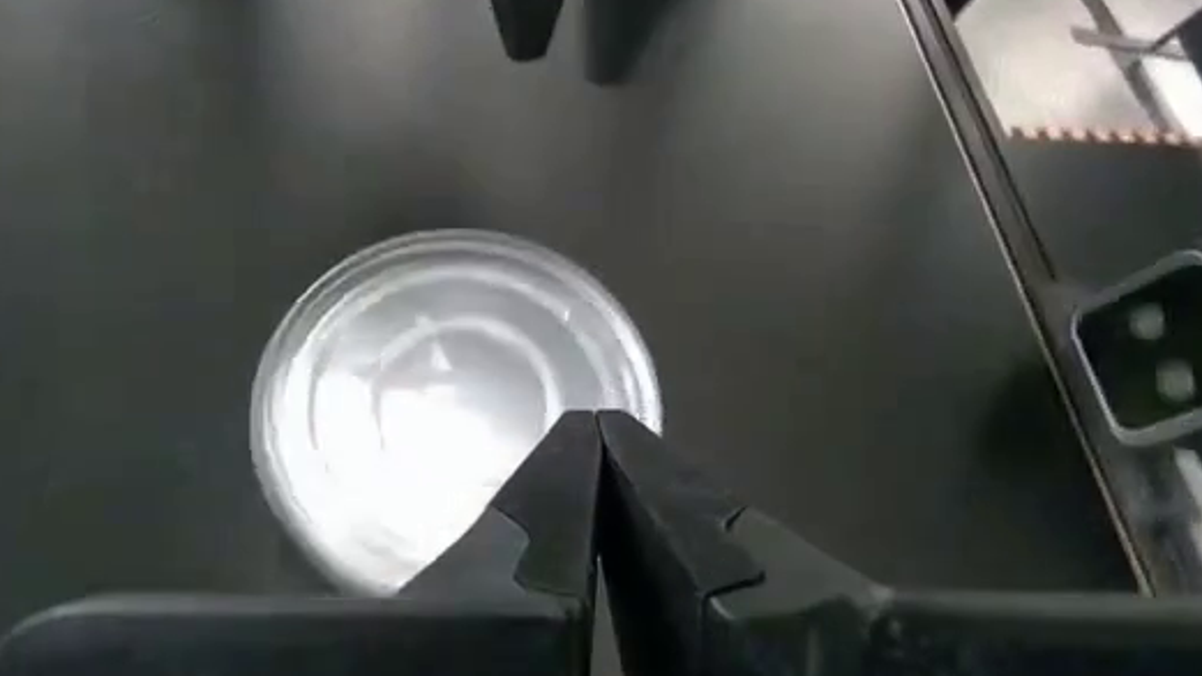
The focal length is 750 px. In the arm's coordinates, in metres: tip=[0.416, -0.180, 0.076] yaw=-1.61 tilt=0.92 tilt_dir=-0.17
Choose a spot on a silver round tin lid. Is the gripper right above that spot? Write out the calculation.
Silver round tin lid: at (460, 335)
Going straight down, the gripper lands at: (520, 576)
Gap right in the image ~ -0.020 m
Gap up in the image ~ 0.040 m
Image right, in the arm's axes = (cos(yaw), sin(yaw)) = (cos(-1.61), sin(-1.61)) = (-0.039, -0.999)
Image up, in the arm's axes = (-sin(yaw), cos(yaw)) = (0.999, -0.039)
Move = gap right * image right + gap up * image up = -0.020 * (-0.039, -0.999) + 0.040 * (0.999, -0.039) = (0.041, 0.018) m
New position = tip + move = (0.416, -0.180) + (0.041, 0.018) = (0.457, -0.162) m
Length of the move = sqrt(0.041**2 + 0.018**2) = 0.045 m
Lined up (within 0.02 m)? 0.045 >= 0.02, so no
